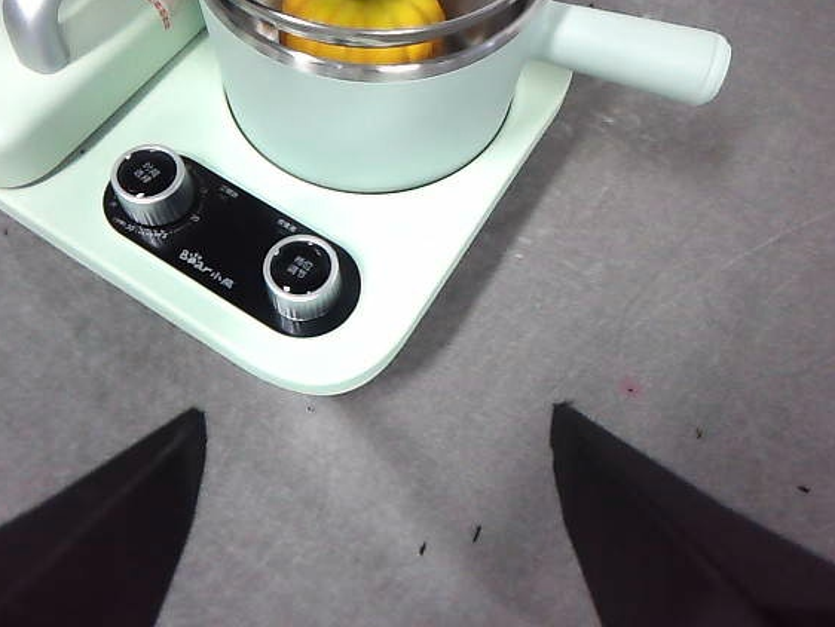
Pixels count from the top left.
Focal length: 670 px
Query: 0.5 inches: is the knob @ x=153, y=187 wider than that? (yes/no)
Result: Yes
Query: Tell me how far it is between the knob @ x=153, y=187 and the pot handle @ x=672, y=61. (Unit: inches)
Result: 9 inches
